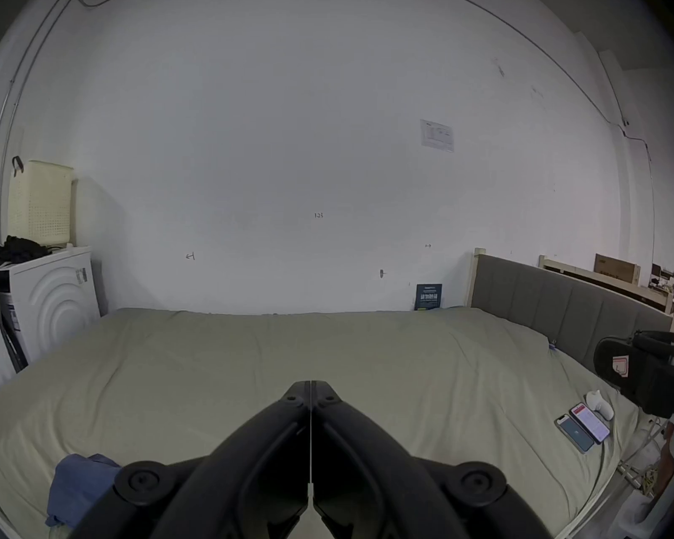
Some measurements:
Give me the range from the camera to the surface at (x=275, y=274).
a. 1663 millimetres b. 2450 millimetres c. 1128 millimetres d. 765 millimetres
c.
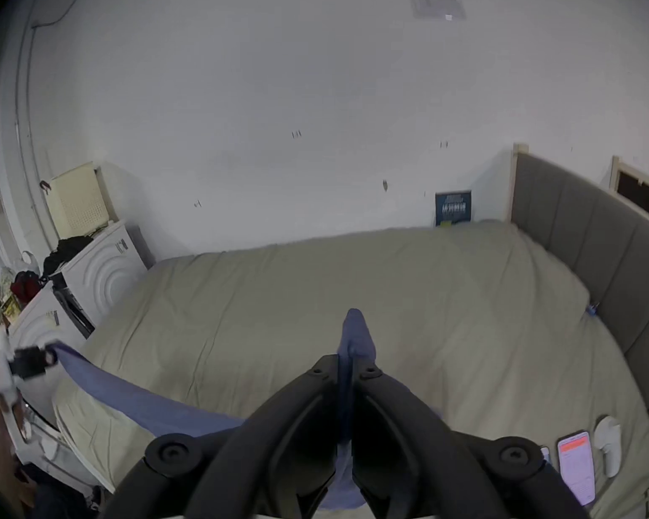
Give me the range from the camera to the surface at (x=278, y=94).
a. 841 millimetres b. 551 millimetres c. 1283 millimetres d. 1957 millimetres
a.
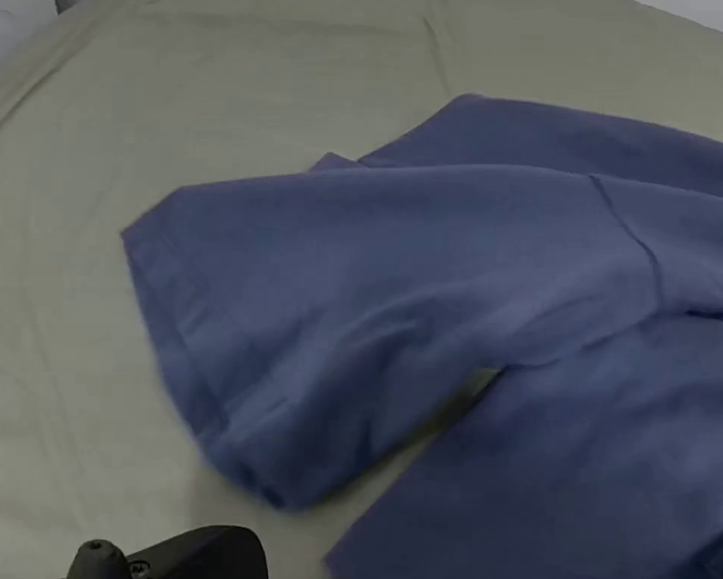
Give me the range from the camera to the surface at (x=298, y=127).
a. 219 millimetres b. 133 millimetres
a.
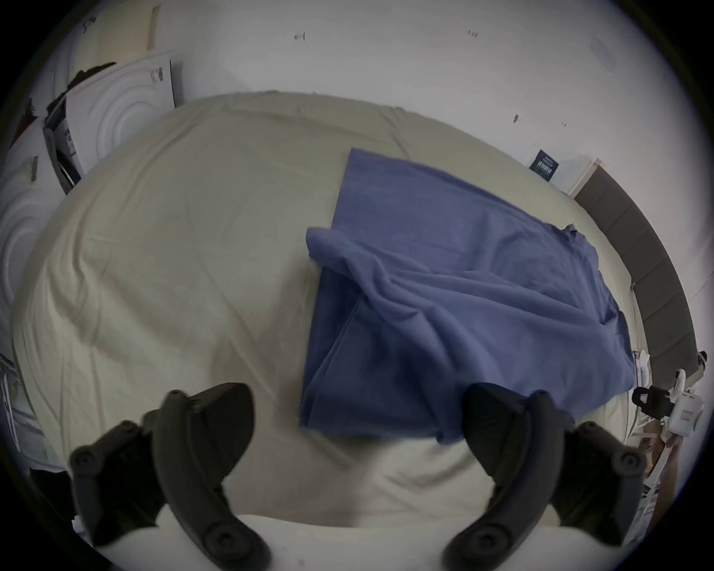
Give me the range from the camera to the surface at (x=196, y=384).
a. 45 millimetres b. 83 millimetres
b.
